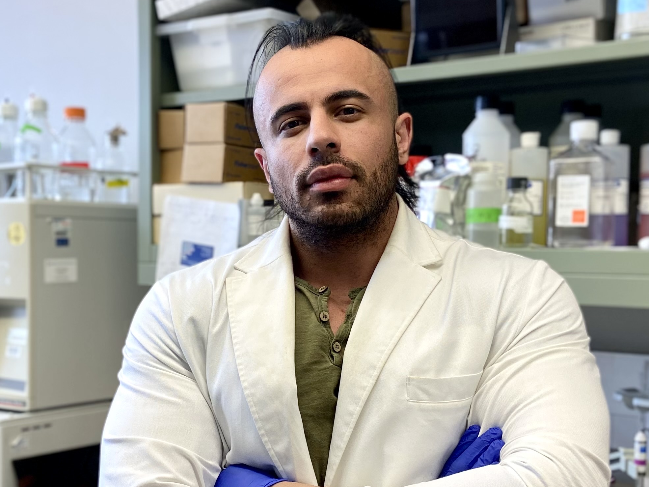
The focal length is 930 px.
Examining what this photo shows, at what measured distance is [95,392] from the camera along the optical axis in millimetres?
2201

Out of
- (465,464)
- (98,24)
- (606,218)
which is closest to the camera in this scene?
(465,464)

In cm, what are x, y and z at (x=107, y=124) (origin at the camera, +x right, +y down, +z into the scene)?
(-65, -36, 279)

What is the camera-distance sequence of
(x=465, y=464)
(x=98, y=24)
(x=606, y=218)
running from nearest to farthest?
1. (x=465, y=464)
2. (x=606, y=218)
3. (x=98, y=24)

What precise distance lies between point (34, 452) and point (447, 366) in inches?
48.4

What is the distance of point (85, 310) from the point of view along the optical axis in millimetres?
2155

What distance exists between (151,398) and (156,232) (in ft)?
3.11

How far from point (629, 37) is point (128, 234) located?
124 centimetres

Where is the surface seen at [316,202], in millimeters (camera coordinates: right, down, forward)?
(-12, -52, 1199)

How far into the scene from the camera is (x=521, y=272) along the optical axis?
4.01ft

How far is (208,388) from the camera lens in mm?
1199

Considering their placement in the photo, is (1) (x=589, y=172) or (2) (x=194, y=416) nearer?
(2) (x=194, y=416)

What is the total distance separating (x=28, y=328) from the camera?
6.63 ft

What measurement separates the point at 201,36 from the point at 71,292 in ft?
2.13

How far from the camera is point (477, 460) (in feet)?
3.56

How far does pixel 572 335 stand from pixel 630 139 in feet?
2.87

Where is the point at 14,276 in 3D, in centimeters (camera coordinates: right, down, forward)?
(-69, 7, 203)

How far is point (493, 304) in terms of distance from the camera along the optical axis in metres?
1.18

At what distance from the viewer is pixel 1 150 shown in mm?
2416

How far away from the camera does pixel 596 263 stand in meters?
1.57

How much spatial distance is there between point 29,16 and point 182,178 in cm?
128

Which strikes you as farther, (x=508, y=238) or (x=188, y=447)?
(x=508, y=238)

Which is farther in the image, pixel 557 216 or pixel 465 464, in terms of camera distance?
pixel 557 216
